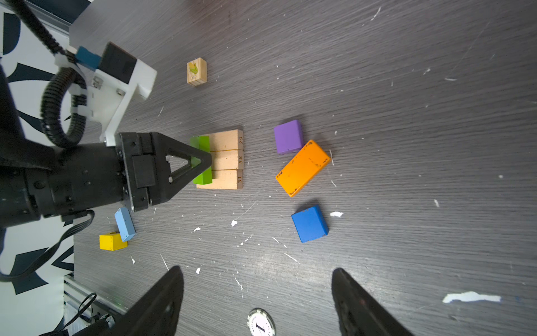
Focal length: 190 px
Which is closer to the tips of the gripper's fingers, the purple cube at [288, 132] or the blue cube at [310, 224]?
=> the blue cube
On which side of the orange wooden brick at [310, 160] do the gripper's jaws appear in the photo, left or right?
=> left
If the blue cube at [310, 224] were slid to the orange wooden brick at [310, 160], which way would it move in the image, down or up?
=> up
